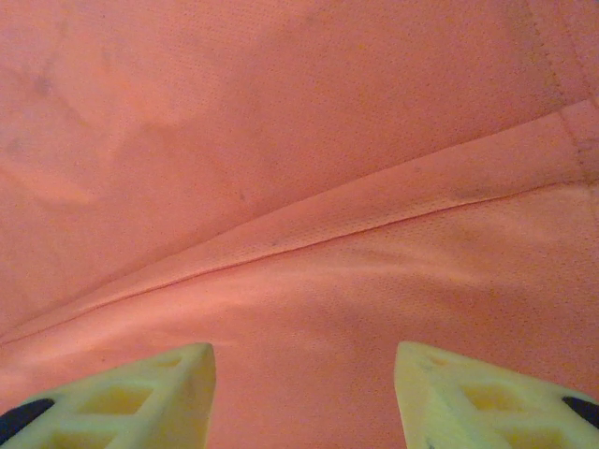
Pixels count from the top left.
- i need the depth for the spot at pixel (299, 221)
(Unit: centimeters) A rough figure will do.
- Roughly 15 centimeters.
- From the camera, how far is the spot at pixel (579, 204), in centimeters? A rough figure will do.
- 11 centimeters, roughly.
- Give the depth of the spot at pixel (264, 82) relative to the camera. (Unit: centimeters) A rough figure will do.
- The depth is 15 centimeters.
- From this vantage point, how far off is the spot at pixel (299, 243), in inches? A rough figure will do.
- It's 6 inches away.
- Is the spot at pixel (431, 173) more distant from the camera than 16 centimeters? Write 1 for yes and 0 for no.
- 0
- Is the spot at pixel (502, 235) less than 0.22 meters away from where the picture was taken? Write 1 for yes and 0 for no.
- 1
